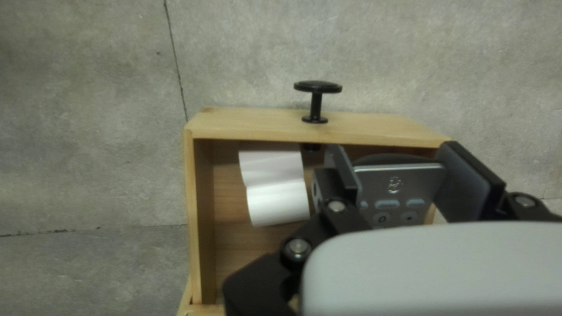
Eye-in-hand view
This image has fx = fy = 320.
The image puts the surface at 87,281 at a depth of 13 inches.
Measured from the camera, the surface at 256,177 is 8 inches away.
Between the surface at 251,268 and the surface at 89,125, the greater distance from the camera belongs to the surface at 89,125.
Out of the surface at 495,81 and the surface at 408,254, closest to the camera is the surface at 408,254.
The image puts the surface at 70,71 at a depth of 9 inches.
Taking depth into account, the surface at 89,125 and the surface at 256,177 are 6 inches apart.
